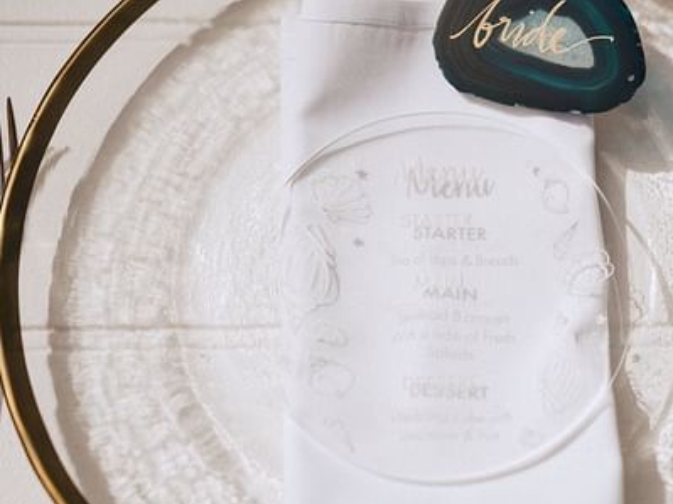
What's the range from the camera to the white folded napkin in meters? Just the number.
0.657
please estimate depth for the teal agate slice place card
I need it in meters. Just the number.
0.681
